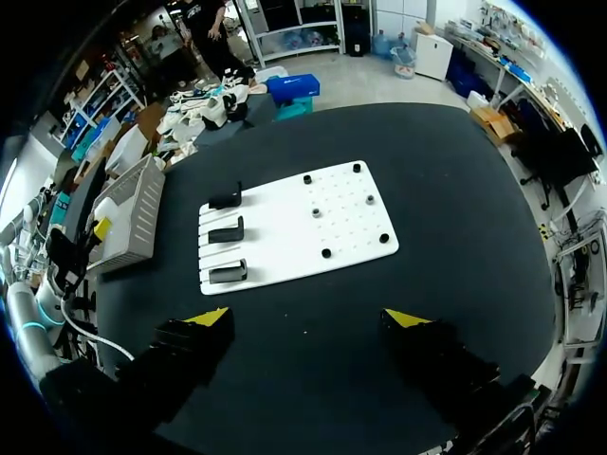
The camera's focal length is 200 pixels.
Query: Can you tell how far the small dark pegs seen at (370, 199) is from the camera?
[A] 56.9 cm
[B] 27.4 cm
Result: B
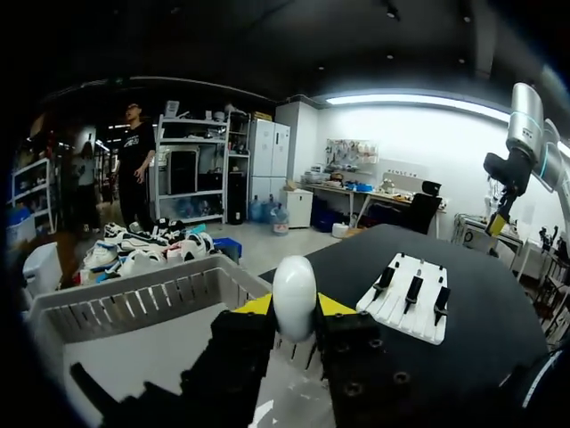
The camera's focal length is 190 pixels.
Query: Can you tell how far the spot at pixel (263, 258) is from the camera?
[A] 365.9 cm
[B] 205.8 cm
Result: B
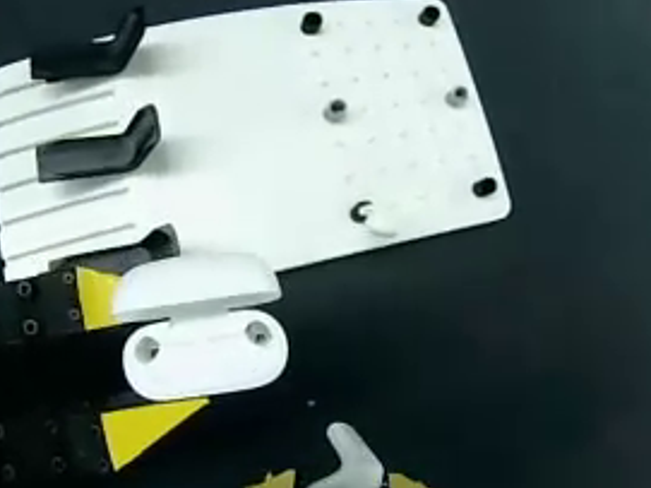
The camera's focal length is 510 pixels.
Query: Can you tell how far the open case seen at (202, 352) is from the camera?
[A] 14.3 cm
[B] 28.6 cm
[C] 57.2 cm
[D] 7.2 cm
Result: A
